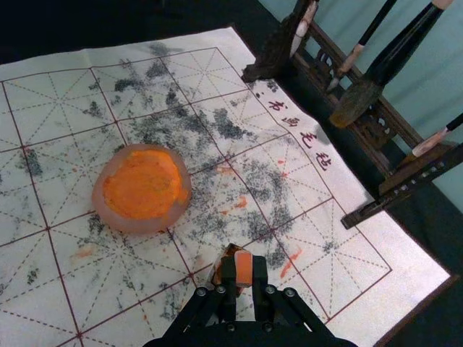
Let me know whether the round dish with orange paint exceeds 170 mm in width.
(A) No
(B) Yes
A
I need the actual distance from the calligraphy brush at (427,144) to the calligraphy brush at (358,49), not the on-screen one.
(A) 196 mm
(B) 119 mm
B
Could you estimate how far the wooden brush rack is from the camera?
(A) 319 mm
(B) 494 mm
A
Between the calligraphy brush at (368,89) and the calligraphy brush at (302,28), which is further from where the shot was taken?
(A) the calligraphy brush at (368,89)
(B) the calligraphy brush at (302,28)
B
